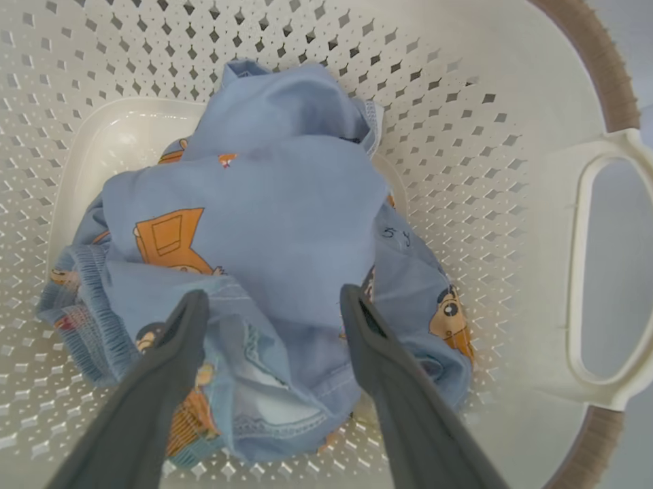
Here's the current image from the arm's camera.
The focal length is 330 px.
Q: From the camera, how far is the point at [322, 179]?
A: 15.3cm
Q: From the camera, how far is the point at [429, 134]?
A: 21.5cm
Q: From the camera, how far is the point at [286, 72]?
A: 18.3cm
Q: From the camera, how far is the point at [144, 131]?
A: 21.7cm
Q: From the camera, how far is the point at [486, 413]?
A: 17.2cm
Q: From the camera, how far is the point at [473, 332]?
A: 19.5cm
